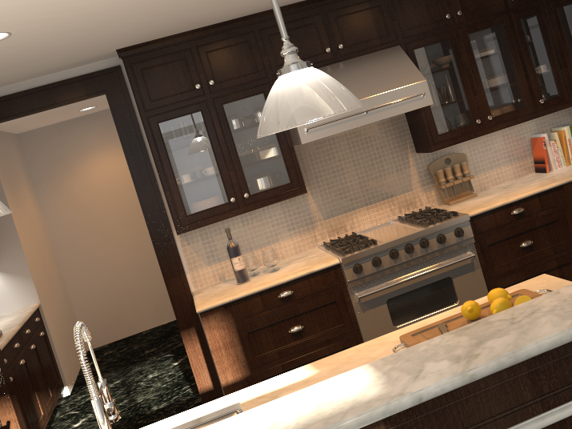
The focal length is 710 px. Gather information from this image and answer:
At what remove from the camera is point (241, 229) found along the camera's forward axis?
16.5 feet

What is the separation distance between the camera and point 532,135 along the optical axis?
210 inches

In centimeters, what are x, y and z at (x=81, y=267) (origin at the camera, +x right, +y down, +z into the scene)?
(-233, 60, 831)

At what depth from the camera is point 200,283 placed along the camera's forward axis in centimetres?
501

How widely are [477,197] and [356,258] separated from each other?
1.22 meters

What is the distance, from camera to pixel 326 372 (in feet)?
8.72

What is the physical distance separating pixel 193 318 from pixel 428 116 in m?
2.16

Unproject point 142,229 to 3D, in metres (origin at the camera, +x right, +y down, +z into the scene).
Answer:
(-1.67, 0.16, 8.40)

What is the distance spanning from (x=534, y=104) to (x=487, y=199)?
0.81 m

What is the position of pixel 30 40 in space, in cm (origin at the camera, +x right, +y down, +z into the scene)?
(-127, -87, 354)

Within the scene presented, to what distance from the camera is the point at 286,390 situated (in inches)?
103

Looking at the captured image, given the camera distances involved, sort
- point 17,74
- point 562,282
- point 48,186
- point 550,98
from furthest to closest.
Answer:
point 48,186 → point 550,98 → point 17,74 → point 562,282

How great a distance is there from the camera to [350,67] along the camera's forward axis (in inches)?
186

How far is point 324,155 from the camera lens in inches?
201

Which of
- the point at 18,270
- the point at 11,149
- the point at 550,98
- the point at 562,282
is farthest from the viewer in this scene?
the point at 11,149

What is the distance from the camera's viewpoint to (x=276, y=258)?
4733 millimetres

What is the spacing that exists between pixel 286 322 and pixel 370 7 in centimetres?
219

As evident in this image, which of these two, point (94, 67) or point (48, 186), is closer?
point (94, 67)

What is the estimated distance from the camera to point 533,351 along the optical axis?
183 centimetres

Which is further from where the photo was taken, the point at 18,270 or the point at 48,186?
the point at 48,186

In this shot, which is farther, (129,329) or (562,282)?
(129,329)

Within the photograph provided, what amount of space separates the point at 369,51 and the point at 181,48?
1.28m

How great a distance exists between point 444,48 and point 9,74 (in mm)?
2870
